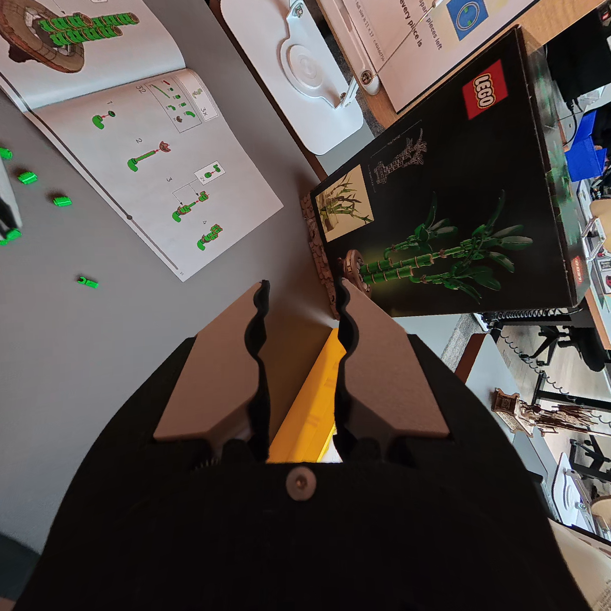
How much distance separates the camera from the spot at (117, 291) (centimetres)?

25.6 cm.

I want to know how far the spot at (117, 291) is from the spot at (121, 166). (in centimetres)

12.9 cm.

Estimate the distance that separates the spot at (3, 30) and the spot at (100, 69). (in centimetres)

6.6 cm.

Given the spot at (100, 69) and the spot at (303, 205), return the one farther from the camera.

The spot at (303, 205).

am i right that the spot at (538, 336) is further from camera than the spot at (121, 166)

Yes.

